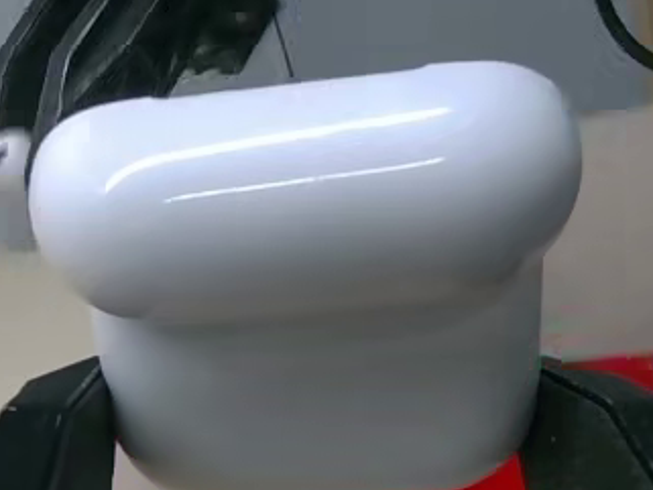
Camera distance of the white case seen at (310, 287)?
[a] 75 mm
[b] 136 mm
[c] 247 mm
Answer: a
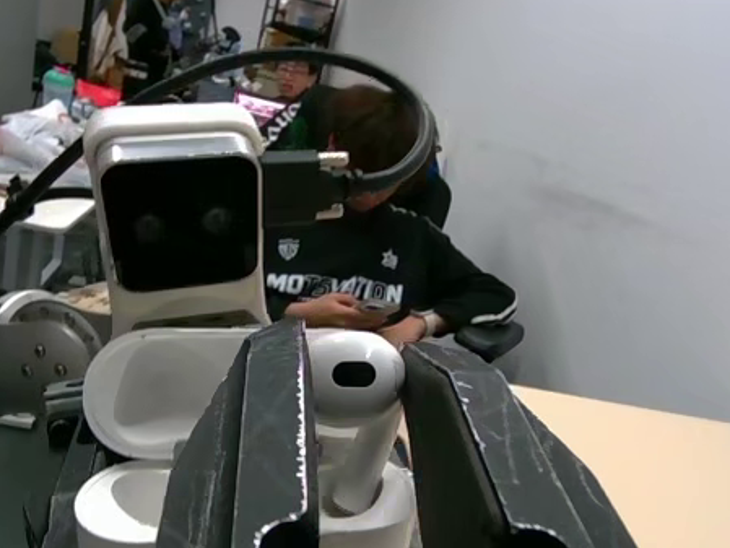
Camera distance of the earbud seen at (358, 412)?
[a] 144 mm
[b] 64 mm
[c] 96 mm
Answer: c
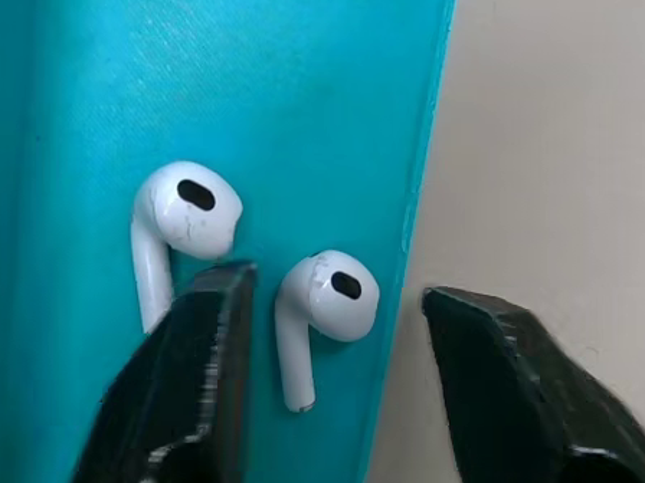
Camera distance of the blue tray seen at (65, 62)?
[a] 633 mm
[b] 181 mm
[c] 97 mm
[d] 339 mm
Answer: c
